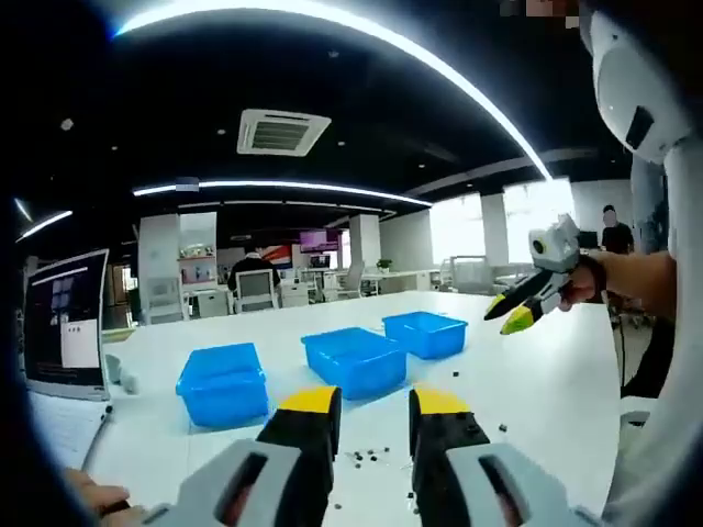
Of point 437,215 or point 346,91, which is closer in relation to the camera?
point 346,91

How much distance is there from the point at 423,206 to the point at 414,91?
137.94 inches

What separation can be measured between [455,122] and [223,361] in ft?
10.185

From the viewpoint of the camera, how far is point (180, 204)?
3.446m

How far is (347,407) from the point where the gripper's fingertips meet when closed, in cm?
18.0

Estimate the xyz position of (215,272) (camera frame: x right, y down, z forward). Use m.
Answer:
(-2.471, -0.200, 3.192)

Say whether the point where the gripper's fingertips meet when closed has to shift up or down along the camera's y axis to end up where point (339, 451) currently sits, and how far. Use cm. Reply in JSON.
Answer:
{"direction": "down", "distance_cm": 11.4}

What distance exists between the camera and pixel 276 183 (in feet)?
11.299

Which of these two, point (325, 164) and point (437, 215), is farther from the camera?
point (437, 215)

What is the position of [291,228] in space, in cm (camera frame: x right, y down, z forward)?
(-170.9, -126.4, 491.8)

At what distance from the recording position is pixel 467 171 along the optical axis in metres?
3.689

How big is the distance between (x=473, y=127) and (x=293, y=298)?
3390mm

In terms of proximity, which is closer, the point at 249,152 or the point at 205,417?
the point at 205,417

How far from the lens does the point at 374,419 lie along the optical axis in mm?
239

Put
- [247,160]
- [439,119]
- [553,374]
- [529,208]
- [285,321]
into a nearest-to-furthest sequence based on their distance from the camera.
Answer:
[553,374]
[285,321]
[439,119]
[247,160]
[529,208]

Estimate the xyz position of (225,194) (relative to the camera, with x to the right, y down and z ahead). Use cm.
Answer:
(-281.8, -179.3, 372.4)

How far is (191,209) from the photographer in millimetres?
3732

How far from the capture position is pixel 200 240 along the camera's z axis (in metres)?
3.074

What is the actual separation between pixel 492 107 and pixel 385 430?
8.823 ft

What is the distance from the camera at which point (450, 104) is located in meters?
1.834

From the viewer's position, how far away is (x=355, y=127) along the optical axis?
229.1 centimetres

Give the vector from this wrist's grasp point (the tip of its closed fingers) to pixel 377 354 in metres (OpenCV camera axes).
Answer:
(0.020, 0.072, 0.274)

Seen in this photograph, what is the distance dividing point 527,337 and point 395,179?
423.9 centimetres

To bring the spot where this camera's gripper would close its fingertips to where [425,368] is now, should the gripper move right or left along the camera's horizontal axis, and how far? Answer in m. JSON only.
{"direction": "right", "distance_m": 0.102}

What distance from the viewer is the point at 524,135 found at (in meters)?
2.049

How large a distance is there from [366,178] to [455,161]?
1627 millimetres

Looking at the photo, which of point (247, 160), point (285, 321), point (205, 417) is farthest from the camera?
point (247, 160)
